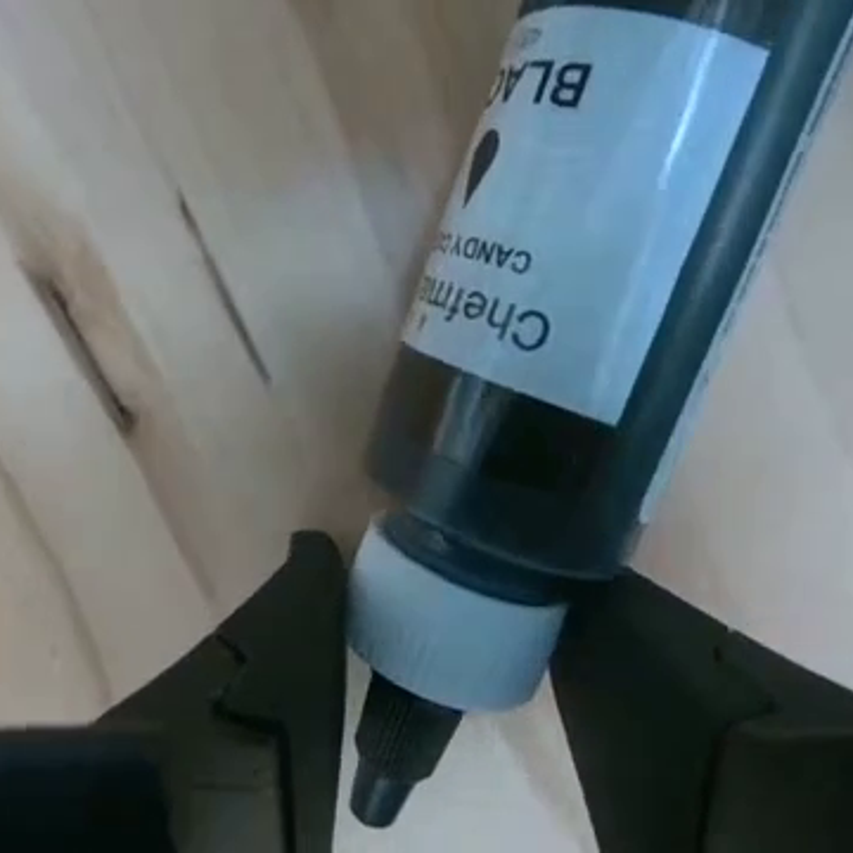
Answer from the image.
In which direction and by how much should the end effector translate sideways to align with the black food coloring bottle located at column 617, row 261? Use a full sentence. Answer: The left-right offset of the black food coloring bottle located at column 617, row 261 with respect to the end effector is 1.3 cm to the right.
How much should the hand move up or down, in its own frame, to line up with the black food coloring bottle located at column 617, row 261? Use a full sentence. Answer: Aligning the fingers with the black food coloring bottle located at column 617, row 261, as seen in the wrist camera, takes a vertical move of 4.5 cm up.
